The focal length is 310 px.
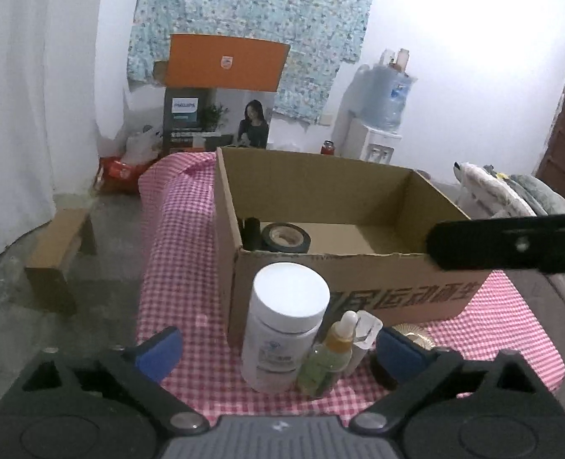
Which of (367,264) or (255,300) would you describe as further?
(367,264)

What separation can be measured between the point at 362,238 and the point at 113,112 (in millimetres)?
1505

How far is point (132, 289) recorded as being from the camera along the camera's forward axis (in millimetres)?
890

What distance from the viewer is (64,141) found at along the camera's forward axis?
1.144 metres

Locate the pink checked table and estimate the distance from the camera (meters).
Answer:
(189, 273), 0.342 meters

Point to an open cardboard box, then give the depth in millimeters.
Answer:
(360, 273), 251 millimeters

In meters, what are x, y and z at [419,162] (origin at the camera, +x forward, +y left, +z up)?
(2.200, -1.037, 0.526)

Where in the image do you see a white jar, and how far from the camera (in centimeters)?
(283, 327), 18.8 centimeters

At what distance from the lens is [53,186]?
4.025ft

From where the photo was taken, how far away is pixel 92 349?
68.8 centimetres

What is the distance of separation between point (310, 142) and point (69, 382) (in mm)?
2049

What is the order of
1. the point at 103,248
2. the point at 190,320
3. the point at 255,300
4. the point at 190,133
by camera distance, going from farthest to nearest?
the point at 190,133
the point at 103,248
the point at 190,320
the point at 255,300

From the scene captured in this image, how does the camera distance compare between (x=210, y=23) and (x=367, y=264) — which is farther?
(x=210, y=23)

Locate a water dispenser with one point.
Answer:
[377,114]

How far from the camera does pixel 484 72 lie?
5.946 ft

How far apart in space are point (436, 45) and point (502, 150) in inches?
46.31

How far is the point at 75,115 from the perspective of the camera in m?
1.101

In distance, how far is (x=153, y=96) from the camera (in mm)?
1631

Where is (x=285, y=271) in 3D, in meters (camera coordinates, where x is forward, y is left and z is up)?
(0.215, -0.002, -0.029)

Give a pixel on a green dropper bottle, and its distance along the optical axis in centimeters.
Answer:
(329,356), 21.4 centimeters

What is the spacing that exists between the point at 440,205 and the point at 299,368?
0.307m

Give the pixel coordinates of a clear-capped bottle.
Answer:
(365, 333)

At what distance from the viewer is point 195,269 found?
34.9 cm
